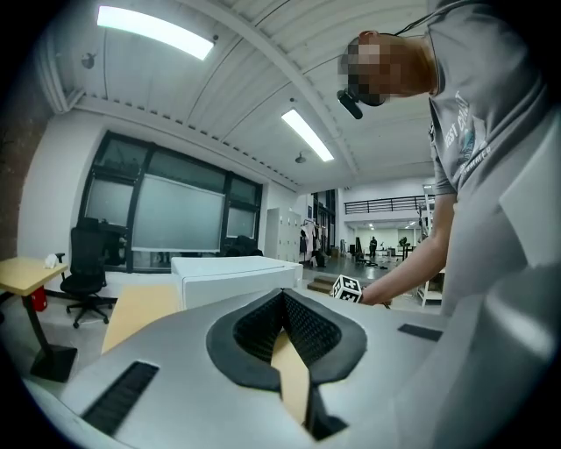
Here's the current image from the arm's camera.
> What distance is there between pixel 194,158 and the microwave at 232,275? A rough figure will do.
10ft.
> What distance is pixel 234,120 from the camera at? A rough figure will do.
6ft.
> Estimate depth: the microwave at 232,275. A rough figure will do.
1ft.
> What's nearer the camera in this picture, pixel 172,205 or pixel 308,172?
Pixel 172,205.
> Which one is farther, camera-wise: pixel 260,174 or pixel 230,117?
Pixel 260,174.
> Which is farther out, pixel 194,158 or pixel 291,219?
Pixel 291,219.
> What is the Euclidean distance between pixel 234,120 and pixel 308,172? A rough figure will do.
7ft.
